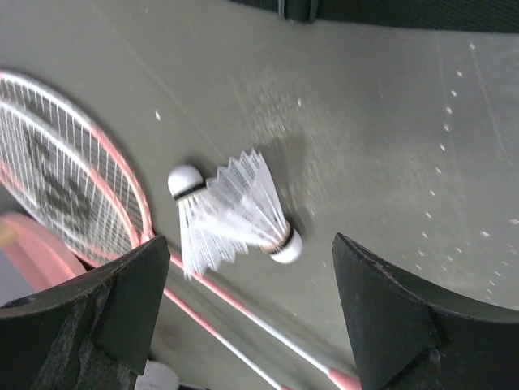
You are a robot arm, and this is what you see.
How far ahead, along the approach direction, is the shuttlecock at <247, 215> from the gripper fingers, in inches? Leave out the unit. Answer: 1.7
